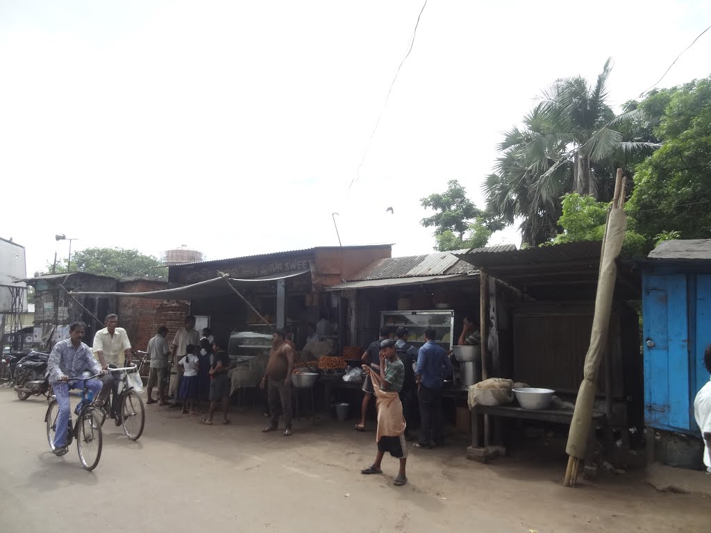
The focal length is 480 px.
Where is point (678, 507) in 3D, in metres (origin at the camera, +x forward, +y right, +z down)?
(4.99, 3.33, 2.49)

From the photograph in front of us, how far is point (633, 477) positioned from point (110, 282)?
1744 centimetres

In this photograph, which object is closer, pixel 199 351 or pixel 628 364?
pixel 628 364

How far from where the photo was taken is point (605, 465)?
634cm

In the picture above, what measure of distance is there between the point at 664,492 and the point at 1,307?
23221 mm

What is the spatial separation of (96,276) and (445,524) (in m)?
16.7

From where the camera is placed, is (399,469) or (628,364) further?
(628,364)

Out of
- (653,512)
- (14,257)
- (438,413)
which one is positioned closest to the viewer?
(653,512)

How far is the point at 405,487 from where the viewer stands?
5773mm

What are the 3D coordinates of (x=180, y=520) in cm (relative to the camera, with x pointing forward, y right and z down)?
(462, -167, 243)

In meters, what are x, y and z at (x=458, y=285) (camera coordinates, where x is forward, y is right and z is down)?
(9.52, 2.03, 0.38)

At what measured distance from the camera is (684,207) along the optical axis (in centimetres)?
1138

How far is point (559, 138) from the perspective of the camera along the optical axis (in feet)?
57.5

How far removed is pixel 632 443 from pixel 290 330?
25.6 ft

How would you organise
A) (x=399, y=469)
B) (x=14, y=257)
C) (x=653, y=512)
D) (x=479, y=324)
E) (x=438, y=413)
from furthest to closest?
(x=14, y=257), (x=479, y=324), (x=438, y=413), (x=399, y=469), (x=653, y=512)

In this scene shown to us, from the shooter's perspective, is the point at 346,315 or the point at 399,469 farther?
the point at 346,315

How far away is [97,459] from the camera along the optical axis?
19.7 feet

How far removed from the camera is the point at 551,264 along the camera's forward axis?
23.1 feet

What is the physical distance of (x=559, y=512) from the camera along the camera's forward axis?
4969mm

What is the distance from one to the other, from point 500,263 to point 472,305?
3240 millimetres

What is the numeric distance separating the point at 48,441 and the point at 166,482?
2.98m

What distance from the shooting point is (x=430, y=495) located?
5.52m

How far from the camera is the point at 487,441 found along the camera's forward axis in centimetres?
705
